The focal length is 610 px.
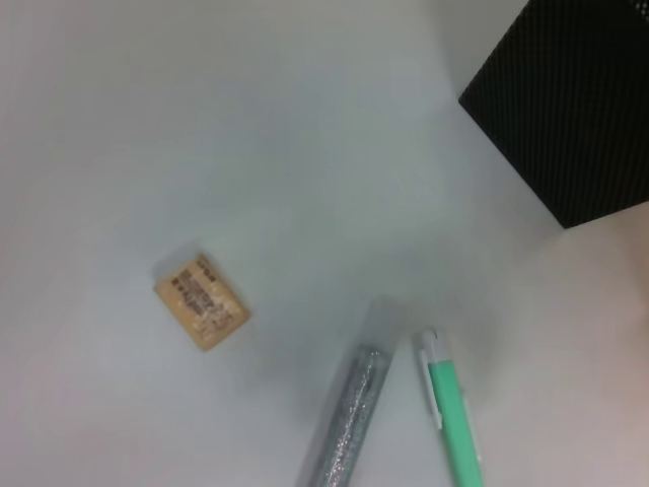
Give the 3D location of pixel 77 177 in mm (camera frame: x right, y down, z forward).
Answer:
(-101, -27, 246)

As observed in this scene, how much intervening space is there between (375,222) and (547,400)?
0.322 ft

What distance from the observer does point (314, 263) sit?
24.8cm

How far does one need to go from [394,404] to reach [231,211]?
0.101 meters

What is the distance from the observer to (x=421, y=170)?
0.839 feet

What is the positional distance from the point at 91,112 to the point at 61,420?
0.121 meters

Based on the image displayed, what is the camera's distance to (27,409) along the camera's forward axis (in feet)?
0.766

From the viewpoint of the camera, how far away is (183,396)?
0.780ft

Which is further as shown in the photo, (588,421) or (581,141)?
(588,421)

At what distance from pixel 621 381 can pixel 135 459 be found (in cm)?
19.3

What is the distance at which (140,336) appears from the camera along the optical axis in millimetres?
240

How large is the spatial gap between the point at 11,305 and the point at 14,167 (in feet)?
0.178

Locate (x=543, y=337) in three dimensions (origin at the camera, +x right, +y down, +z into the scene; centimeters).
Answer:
(8.6, 3.7, 25.0)

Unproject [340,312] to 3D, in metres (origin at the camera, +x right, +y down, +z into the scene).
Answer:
(0.004, 0.027, 0.246)

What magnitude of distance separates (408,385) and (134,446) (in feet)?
0.352

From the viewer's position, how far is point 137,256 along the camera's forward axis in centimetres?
24.4

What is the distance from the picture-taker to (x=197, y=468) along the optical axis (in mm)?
235

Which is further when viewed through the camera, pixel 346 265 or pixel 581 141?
pixel 346 265

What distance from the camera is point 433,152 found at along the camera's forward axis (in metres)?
0.257

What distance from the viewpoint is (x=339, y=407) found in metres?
0.237
